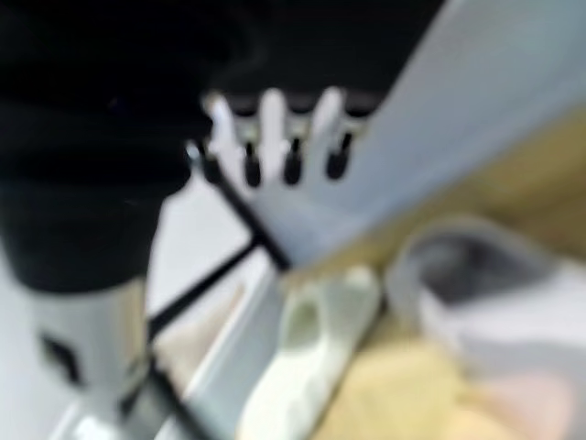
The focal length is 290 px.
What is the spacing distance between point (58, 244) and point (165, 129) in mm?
37

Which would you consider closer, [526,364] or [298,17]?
[298,17]

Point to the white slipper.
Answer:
(310, 352)

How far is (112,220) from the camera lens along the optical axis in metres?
0.07

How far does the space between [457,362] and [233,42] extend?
22.6cm

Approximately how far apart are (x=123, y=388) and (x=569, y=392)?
21.4cm

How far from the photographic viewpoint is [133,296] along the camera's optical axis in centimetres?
9.4

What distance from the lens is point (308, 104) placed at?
0.314ft

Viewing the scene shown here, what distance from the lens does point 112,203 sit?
2.50 inches

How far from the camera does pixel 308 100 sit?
3.64 inches

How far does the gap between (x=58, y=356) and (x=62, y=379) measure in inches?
0.42

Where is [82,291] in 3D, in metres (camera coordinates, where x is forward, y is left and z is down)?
(0.077, 0.052, 0.015)

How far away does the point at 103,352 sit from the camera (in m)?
0.09

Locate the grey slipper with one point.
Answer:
[494,285]

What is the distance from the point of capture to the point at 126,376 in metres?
0.12

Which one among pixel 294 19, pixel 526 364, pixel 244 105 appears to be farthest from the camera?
pixel 526 364

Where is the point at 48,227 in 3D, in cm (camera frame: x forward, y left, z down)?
(6.4, 5.1, -0.1)

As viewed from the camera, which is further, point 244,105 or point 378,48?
point 244,105

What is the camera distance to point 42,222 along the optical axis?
6.3 cm
